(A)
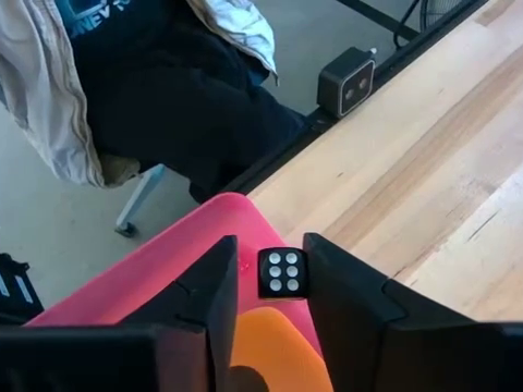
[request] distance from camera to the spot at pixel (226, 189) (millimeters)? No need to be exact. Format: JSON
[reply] {"result_mm": 327}
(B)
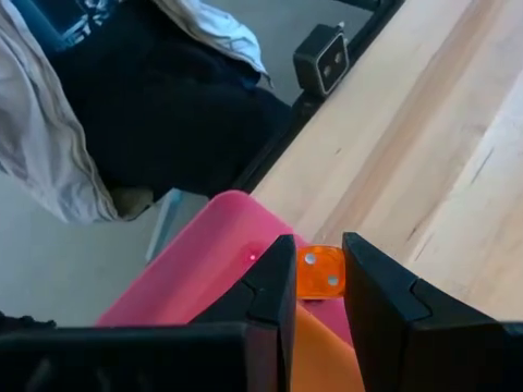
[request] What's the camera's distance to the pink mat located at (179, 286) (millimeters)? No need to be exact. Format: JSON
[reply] {"result_mm": 270}
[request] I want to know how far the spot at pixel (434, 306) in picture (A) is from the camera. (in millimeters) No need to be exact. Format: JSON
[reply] {"result_mm": 67}
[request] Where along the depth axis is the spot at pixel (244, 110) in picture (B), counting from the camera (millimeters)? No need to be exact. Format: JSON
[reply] {"result_mm": 616}
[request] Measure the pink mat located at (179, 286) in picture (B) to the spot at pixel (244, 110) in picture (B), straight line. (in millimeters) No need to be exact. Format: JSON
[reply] {"result_mm": 409}
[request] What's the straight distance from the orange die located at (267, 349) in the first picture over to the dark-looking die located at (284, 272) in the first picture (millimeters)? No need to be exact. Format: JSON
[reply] {"result_mm": 36}
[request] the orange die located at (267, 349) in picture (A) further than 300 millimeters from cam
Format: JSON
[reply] {"result": false}
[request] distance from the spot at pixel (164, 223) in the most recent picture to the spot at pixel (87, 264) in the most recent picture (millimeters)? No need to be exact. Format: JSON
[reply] {"result_mm": 402}
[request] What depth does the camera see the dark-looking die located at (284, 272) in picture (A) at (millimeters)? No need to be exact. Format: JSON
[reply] {"result_mm": 99}
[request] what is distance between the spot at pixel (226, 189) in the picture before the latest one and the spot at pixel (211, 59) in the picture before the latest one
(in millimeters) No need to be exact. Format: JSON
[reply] {"result_mm": 462}
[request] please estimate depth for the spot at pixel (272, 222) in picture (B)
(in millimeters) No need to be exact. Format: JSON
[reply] {"result_mm": 240}
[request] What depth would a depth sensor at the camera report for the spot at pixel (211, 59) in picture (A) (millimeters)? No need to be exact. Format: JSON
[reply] {"result_mm": 698}
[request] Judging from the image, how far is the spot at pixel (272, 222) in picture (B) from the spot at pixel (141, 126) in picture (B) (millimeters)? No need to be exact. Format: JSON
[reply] {"result_mm": 495}
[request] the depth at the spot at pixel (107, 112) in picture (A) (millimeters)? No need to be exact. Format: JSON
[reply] {"result_mm": 669}
